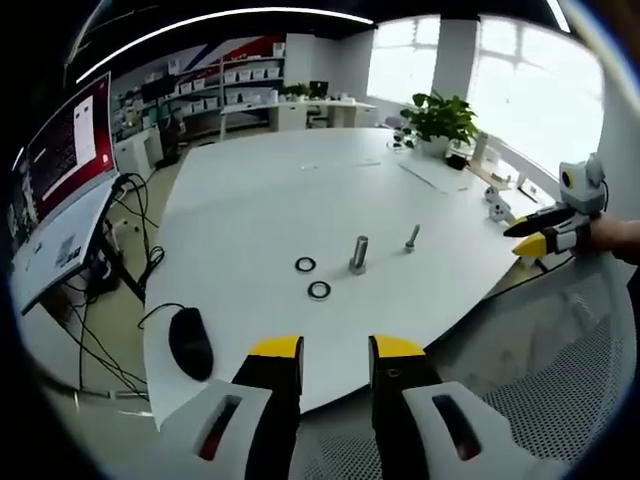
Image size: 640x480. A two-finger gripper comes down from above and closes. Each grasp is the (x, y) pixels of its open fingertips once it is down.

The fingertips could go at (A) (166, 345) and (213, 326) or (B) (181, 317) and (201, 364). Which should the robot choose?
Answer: A

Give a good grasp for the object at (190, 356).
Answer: [[169, 352], [212, 325]]

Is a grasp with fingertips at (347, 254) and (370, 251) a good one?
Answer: Yes

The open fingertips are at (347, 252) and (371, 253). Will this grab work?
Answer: Yes

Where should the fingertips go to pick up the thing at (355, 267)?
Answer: [[341, 249], [377, 258]]

